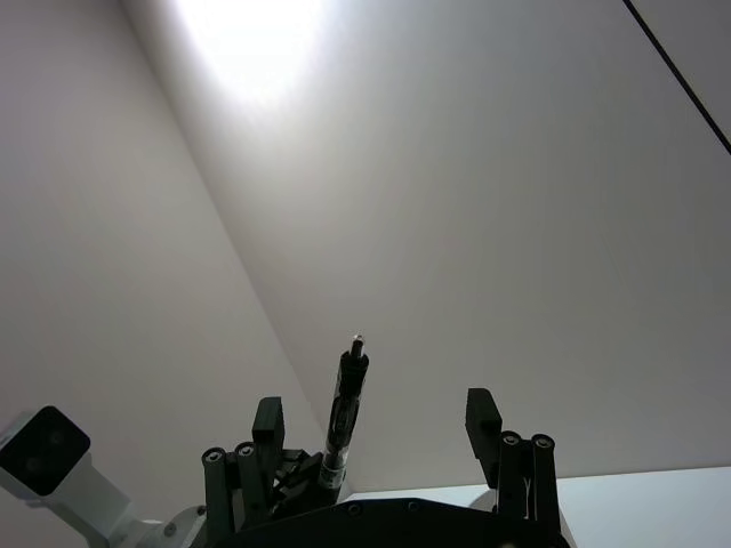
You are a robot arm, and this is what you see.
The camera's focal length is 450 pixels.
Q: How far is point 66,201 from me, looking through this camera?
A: Point 66,201 sits about 33.0 inches away.
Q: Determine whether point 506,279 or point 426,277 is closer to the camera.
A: Point 506,279 sits closer.
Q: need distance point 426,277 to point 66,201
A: They're about 26.9 inches apart.
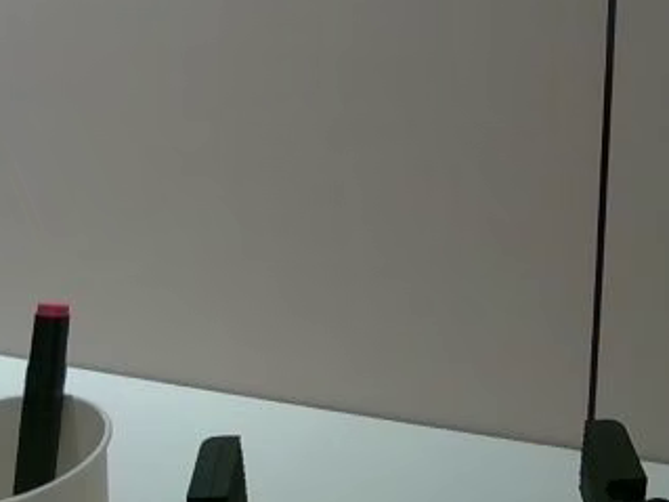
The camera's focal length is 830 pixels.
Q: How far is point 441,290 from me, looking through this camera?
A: Point 441,290 sits about 20.7 inches away.
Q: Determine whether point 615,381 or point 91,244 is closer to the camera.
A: Point 615,381 sits closer.
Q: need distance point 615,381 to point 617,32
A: They're about 8.2 inches apart.
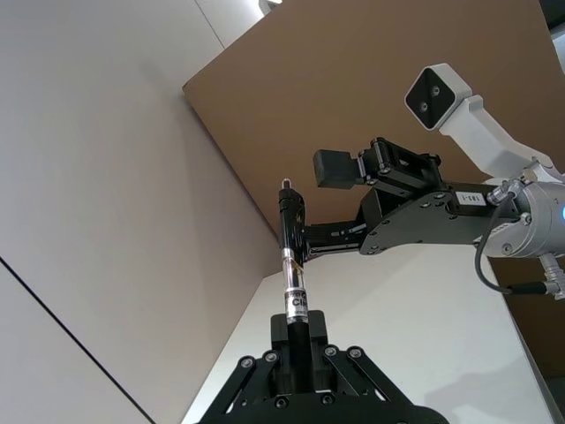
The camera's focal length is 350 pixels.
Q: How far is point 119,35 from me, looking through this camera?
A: Point 119,35 sits about 26.8 inches away.
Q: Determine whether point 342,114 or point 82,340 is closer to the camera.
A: Point 82,340 sits closer.
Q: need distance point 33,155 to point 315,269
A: They're about 21.4 inches apart.
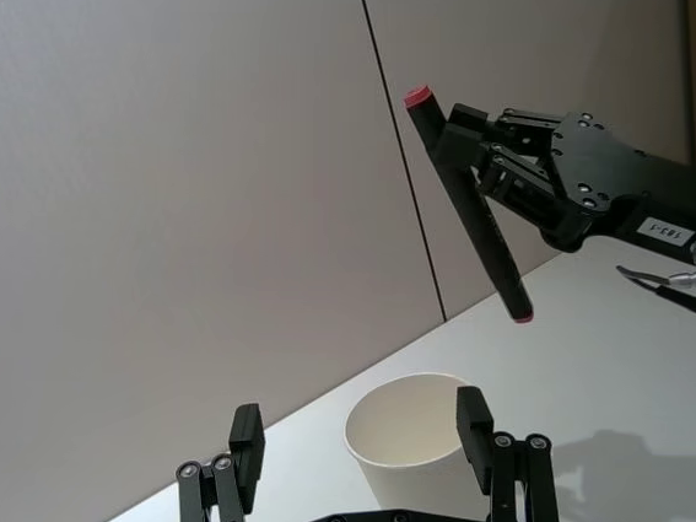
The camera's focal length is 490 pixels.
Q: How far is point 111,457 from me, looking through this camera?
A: Point 111,457 sits about 17.5 inches away.
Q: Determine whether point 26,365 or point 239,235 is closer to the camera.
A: Point 26,365 sits closer.
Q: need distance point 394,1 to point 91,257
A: They're about 15.9 inches apart.
